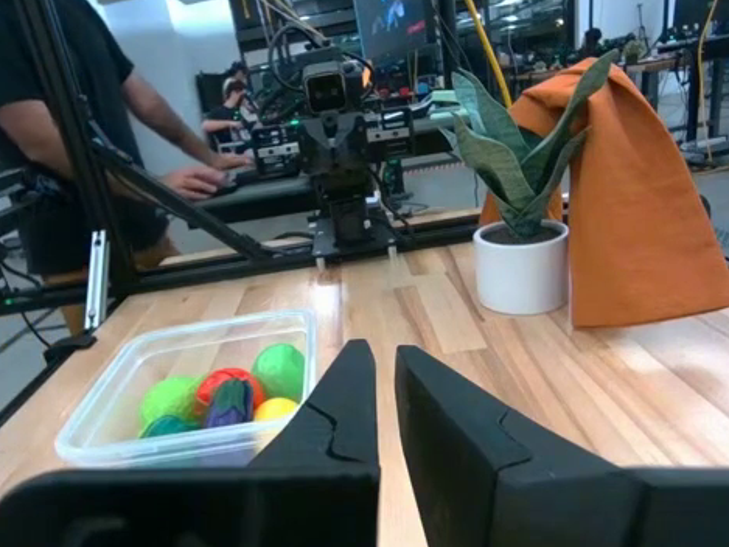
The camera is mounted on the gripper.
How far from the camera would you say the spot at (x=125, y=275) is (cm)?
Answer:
75.1 centimetres.
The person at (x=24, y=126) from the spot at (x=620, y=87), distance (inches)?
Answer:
33.9 inches.
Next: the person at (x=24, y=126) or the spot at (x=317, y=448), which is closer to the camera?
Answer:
The spot at (x=317, y=448).
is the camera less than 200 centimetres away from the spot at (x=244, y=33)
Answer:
No.
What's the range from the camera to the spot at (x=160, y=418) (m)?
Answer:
0.361 metres.
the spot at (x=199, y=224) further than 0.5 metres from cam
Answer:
Yes.
